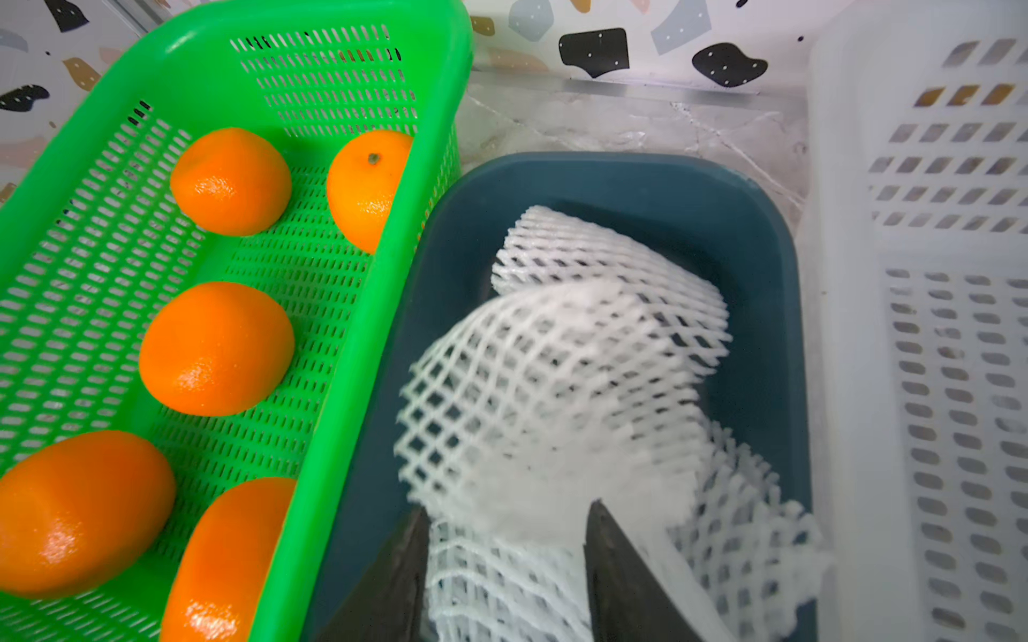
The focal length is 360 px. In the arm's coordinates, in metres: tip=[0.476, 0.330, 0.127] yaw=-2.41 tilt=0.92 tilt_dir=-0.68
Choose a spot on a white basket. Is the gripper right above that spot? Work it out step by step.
White basket: at (915, 219)
Where the gripper would land: (548, 513)
Error right in the picture: about 0.189 m
Error up in the picture: about 0.124 m
Picture right, in the arm's axes = (cos(yaw), sin(yaw)) = (cos(-2.41), sin(-2.41)) = (-0.744, -0.668)
Picture up, in the arm's axes = (-sin(yaw), cos(yaw)) = (0.668, -0.744)
Move = error right * picture right + error up * picture up = 0.189 * (-0.744, -0.668) + 0.124 * (0.668, -0.744) = (-0.058, -0.219) m
Target = tip + move = (0.476, 0.330) + (-0.058, -0.219) = (0.418, 0.111) m
Distance to move = sqrt((-0.058)^2 + (-0.219)^2) = 0.227 m
Lined up (within 0.02 m)? 0.227 >= 0.02, so no
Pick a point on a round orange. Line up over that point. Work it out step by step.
Round orange: at (219, 344)
Where the gripper would land: (548, 513)
Error right in the picture: about -0.168 m
Error up in the picture: about 0.076 m
Picture right, in the arm's axes = (cos(yaw), sin(yaw)) = (cos(-2.41), sin(-2.41)) = (-0.744, -0.668)
Picture up, in the arm's axes = (-sin(yaw), cos(yaw)) = (0.668, -0.744)
Move = error right * picture right + error up * picture up = -0.168 * (-0.744, -0.668) + 0.076 * (0.668, -0.744) = (0.176, 0.056) m
Target = tip + move = (0.476, 0.330) + (0.176, 0.056) = (0.652, 0.386) m
Distance to move = sqrt(0.176^2 + 0.056^2) = 0.185 m
Lined up before the move (within 0.02 m)? 0.185 >= 0.02, so no
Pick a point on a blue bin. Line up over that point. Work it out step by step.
Blue bin: at (690, 208)
Where the gripper would land: (548, 513)
Error right in the picture: about 0.080 m
Error up in the picture: about 0.127 m
Picture right, in the arm's axes = (cos(yaw), sin(yaw)) = (cos(-2.41), sin(-2.41)) = (-0.744, -0.668)
Picture up, in the arm's axes = (-sin(yaw), cos(yaw)) = (0.668, -0.744)
Move = error right * picture right + error up * picture up = 0.080 * (-0.744, -0.668) + 0.127 * (0.668, -0.744) = (0.025, -0.148) m
Target = tip + move = (0.476, 0.330) + (0.025, -0.148) = (0.501, 0.182) m
Distance to move = sqrt(0.025^2 + (-0.148)^2) = 0.150 m
Lined up before the move (within 0.02 m)? 0.150 >= 0.02, so no
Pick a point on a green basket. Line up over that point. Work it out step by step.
Green basket: at (308, 72)
Where the gripper would land: (548, 513)
Error right in the picture: about -0.154 m
Error up in the picture: about 0.266 m
Picture right, in the arm's axes = (cos(yaw), sin(yaw)) = (cos(-2.41), sin(-2.41)) = (-0.744, -0.668)
Picture up, in the arm's axes = (-sin(yaw), cos(yaw)) = (0.668, -0.744)
Move = error right * picture right + error up * picture up = -0.154 * (-0.744, -0.668) + 0.266 * (0.668, -0.744) = (0.292, -0.095) m
Target = tip + move = (0.476, 0.330) + (0.292, -0.095) = (0.768, 0.235) m
Distance to move = sqrt(0.292^2 + (-0.095)^2) = 0.307 m
Lined up before the move (within 0.02 m)? 0.307 >= 0.02, so no
